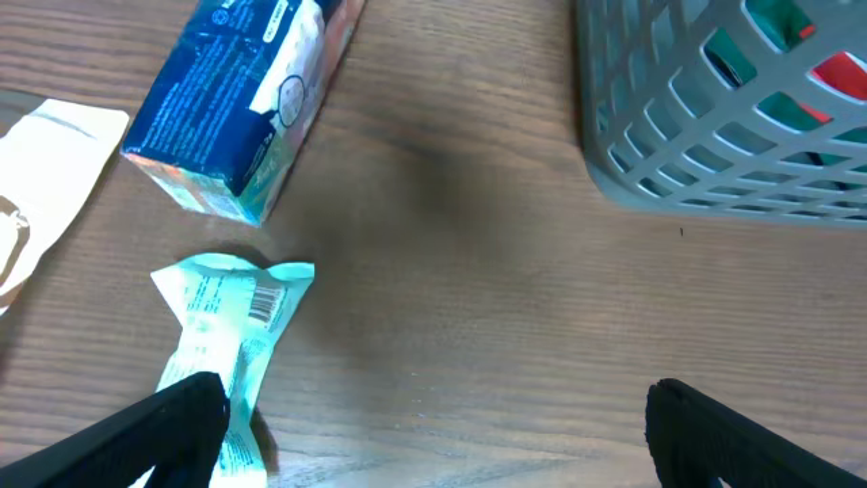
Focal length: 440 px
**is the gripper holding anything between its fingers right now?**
No, there's nothing between the fingers.

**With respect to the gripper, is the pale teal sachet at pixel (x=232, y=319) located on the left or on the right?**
left

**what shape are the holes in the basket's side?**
They're rounded, roughly oval openings.

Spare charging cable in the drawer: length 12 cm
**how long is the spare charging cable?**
The spare charging cable is 12 cm long.

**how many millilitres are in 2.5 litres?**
There are 2500 millilitres in 2.5 litres.

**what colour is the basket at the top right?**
Grey-blue

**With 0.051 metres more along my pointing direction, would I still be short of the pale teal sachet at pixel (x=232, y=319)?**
yes

